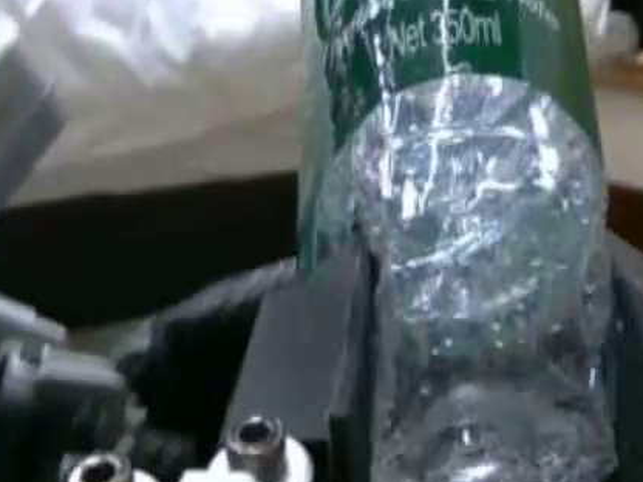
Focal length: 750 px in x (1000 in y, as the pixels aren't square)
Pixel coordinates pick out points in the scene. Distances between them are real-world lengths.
The estimated distance from the point at <634, 135> to the point at <129, 78> is 91.2 centimeters.
From the lens, the point at <129, 78> is about 92.4 centimeters away.
Between the point at <634, 135> and the point at <232, 227>, the greater distance from the camera belongs to the point at <634, 135>.
The estimated depth of the point at <249, 152> from the camera is 106.6 centimeters.
The distance from the camera to the point at <617, 104> exceeds that to the point at <16, 244> by 42.5 centimeters.
The straight-line distance between the point at <240, 104> and the point at <617, 104> is 75.2 centimeters.
